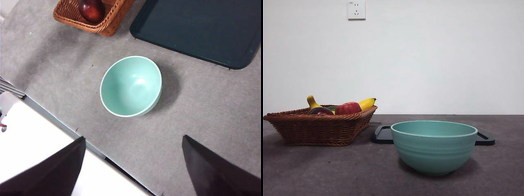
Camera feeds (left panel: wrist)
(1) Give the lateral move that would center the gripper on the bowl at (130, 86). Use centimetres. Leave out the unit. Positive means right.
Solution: -0.7
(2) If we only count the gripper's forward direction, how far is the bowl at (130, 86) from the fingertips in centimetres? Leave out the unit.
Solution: 26.9
